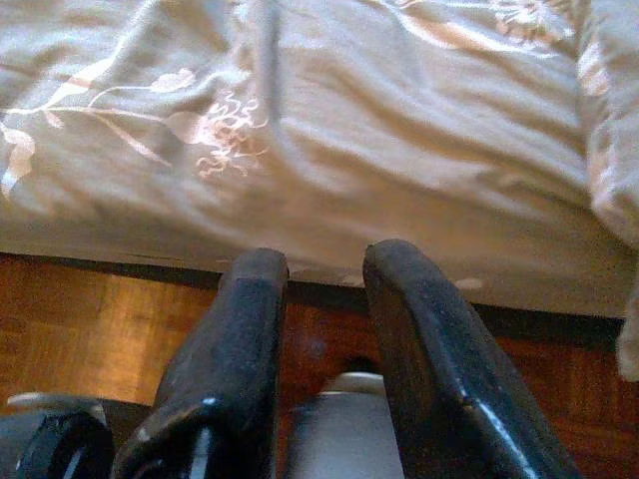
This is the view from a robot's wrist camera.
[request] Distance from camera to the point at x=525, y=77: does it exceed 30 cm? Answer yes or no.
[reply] No.
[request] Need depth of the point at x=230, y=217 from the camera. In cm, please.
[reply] 27.8 cm.
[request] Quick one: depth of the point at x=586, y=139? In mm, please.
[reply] 217 mm.
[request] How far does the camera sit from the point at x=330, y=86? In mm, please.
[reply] 244 mm.
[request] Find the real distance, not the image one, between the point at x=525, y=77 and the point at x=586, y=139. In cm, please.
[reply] 4.8 cm.
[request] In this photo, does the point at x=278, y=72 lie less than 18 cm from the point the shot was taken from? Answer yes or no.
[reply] No.
